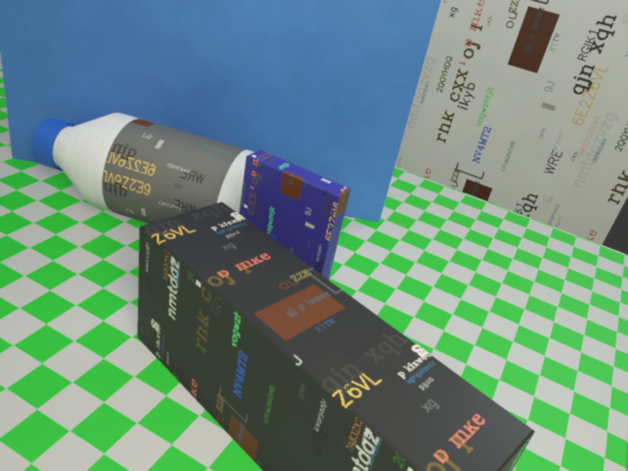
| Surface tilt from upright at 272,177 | 0 deg |
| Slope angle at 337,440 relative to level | 90 deg |
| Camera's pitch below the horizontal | 32 deg |
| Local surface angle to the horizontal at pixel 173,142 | 15 deg |
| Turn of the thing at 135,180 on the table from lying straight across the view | 16 deg |
